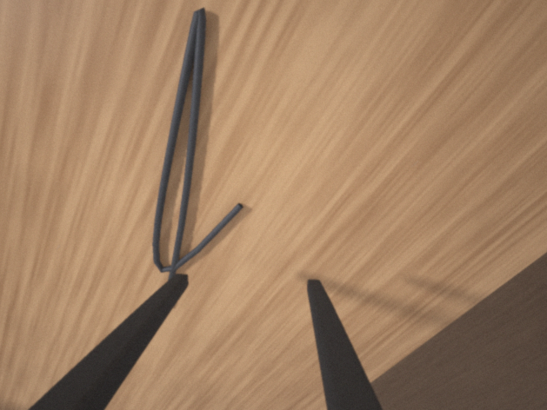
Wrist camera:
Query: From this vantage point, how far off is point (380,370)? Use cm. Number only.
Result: 25.6
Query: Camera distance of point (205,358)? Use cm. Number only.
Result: 23.4
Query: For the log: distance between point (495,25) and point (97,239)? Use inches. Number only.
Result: 9.8
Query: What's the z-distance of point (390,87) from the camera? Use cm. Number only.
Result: 13.1
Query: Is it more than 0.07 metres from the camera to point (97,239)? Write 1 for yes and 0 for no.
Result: 1
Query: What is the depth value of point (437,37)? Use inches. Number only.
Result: 4.8
